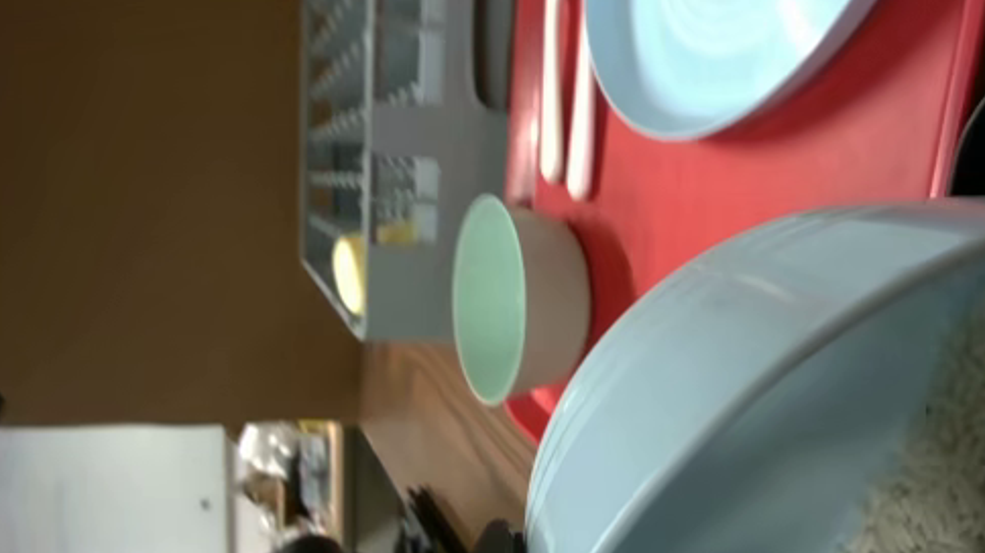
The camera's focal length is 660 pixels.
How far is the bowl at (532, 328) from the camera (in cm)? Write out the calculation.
Physical span ≈ 9.8 cm
Opposite edges: (520, 208), (520, 393)
Span in the image = 393 - 208 = 185 px
Distance from the camera = focal length × physical span / span in the image = 660 × 9.8 / 185 = 35.0 cm
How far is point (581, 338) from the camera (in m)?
0.353
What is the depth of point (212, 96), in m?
0.926
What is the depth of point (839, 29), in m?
0.198
